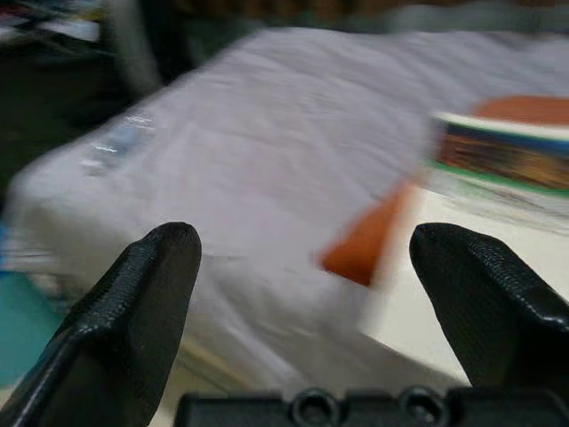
Estimate how far from the lens pixel 214,103 is. Round it. Answer in a sentence.
The depth at pixel 214,103 is 86 cm.

Of pixel 237,213 and the point at 498,160, which one is farther from the camera? Answer in a sentence.
Ranking the point at 498,160 and pixel 237,213 by depth, the farther comes out as pixel 237,213.

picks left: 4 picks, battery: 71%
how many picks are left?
4 picks

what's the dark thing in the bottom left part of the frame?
a black gripper finger

whether pixel 523,270 is farther from the viewer than pixel 542,166
nope

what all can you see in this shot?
Two black gripper fingers, a pale cloth-like surface, something orange, a flat cream-colored item with a colorful strip, and a teal object at the edge.

Measure how much further back pixel 191,79 is relative to pixel 262,290. Round it. Answer in a sentence.
Taking pixel 262,290 as the reference, pixel 191,79 is farther away by 53 cm.

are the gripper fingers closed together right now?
No, there's a wide gap between them.

